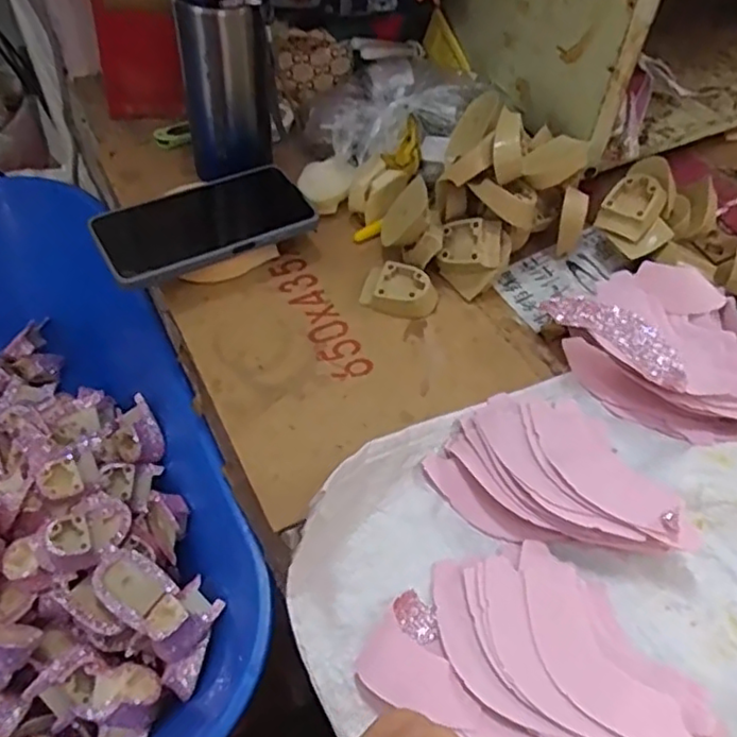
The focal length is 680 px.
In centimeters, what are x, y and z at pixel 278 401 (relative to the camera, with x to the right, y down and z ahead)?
(-6.3, 2.3, 47.4)

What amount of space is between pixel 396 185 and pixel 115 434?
1.063ft

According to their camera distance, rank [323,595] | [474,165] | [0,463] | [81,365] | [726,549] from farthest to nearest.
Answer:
[81,365]
[0,463]
[474,165]
[726,549]
[323,595]

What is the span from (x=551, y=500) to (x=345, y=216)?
31.1cm

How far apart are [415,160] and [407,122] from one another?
0.034 meters

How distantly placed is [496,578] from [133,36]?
53.9 cm

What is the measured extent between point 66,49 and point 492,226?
0.457m

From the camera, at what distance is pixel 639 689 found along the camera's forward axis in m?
0.368

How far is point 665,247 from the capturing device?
1.736 ft

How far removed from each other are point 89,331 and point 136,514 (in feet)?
0.906

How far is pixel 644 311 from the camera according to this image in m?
0.490

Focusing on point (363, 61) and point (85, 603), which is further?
point (363, 61)

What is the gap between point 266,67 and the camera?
535 mm

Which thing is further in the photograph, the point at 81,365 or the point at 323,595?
the point at 81,365

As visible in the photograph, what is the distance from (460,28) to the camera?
653mm

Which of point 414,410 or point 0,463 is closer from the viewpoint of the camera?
point 414,410

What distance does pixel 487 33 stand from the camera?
61.4 centimetres

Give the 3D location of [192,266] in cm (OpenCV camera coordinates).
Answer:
(-13.0, -7.6, 50.3)

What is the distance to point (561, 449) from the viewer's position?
0.427 meters

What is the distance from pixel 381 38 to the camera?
67.2 cm

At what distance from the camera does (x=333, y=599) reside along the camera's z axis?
389 millimetres

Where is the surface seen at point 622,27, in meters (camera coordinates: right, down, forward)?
(0.175, -0.235, 0.468)

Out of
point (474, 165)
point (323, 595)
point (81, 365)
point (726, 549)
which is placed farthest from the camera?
point (81, 365)
